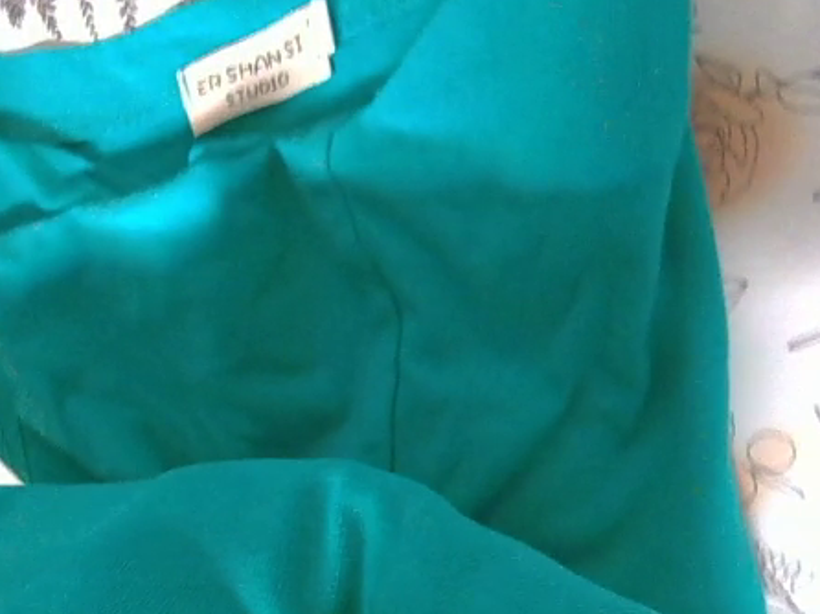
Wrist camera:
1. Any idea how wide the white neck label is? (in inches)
Roughly 0.7 in.
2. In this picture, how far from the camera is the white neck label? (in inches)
Roughly 6.5 in.
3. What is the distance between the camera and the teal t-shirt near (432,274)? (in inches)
Roughly 5.6 in.
